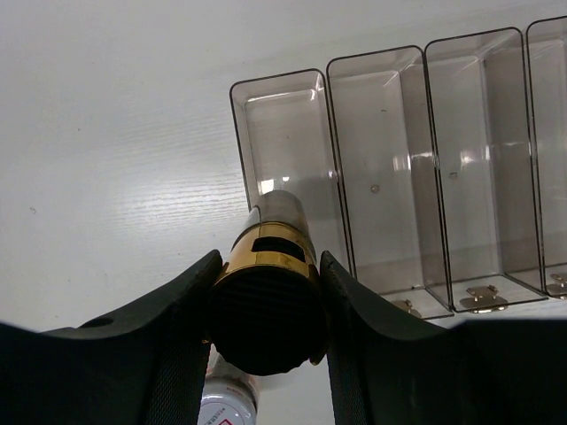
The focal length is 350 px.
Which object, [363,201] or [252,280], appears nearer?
[252,280]

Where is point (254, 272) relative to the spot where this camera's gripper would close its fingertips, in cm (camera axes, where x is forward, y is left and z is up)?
(-4.1, 0.3, -0.1)

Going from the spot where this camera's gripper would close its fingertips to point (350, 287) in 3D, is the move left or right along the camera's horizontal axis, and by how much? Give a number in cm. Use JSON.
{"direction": "right", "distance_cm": 2.6}

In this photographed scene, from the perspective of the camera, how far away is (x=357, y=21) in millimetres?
330

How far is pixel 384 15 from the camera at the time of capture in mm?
329

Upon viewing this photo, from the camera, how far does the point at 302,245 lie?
5.57 inches

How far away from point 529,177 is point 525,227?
51 millimetres

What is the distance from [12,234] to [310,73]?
349mm

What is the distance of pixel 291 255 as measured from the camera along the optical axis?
12.3cm

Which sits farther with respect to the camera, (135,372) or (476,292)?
(476,292)

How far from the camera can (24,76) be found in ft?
1.128

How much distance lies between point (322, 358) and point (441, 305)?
261 mm

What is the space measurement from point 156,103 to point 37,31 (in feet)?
0.443

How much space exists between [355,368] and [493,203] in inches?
13.56

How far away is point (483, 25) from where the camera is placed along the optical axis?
12.90 inches

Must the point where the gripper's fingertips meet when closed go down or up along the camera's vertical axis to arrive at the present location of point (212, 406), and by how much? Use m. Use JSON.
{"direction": "down", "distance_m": 0.138}

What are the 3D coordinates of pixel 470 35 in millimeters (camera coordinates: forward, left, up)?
(298, -162, 156)

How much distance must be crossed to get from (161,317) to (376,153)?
0.995 feet

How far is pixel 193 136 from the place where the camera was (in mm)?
346

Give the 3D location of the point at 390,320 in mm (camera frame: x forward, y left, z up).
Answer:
(75, -23, -23)

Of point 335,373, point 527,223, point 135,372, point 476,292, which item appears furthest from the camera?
point 527,223

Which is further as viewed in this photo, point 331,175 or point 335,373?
point 331,175

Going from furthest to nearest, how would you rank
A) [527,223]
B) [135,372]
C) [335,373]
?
1. [527,223]
2. [335,373]
3. [135,372]

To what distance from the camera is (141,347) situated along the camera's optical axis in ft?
0.214

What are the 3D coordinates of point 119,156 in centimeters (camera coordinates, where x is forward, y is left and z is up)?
(35.0, 16.6, 6.0)

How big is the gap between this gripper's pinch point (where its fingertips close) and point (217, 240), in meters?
0.218

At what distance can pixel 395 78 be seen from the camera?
1.099 feet
